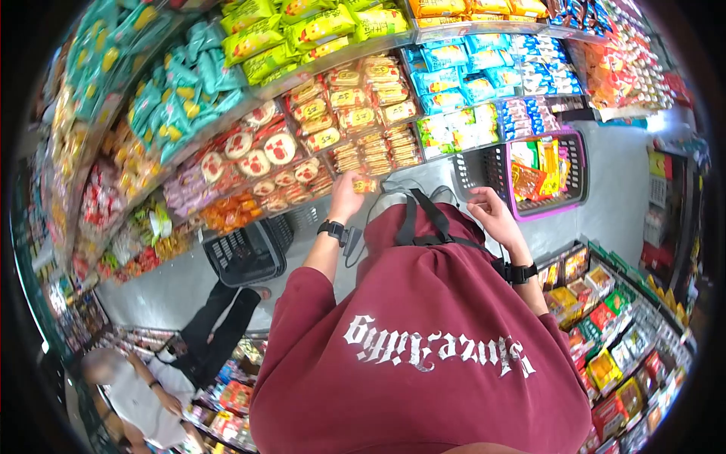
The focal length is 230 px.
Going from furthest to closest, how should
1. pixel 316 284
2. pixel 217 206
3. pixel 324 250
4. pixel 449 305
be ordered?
pixel 217 206, pixel 324 250, pixel 316 284, pixel 449 305

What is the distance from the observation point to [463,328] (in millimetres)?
243

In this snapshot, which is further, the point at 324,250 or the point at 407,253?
the point at 324,250

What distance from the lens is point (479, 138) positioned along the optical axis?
66.4 centimetres

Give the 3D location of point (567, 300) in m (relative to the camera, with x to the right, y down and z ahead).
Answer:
(1.236, 0.447, 0.940)

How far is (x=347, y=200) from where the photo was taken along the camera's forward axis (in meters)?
0.553

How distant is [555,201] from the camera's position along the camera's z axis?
84.8 cm

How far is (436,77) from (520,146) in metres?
0.737

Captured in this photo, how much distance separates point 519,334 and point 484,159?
110.1cm

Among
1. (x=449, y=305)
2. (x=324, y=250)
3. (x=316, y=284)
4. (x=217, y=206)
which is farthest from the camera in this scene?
(x=217, y=206)

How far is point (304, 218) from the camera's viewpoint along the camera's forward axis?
1.528 m

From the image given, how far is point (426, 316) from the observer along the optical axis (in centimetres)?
27.5

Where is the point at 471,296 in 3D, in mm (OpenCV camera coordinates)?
(154, 101, 297)

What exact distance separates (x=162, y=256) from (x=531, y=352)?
4.975 feet

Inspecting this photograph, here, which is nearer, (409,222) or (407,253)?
(407,253)

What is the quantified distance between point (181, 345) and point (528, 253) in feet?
4.800

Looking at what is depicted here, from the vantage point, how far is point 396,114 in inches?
18.59

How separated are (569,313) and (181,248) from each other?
216.3 cm

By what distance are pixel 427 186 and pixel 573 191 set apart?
86.7 cm

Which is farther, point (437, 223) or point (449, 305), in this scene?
point (437, 223)

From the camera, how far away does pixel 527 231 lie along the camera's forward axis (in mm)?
1294

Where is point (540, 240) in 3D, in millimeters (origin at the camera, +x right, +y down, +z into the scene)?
(1221, 100, 1262)

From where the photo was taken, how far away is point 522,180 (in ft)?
3.003
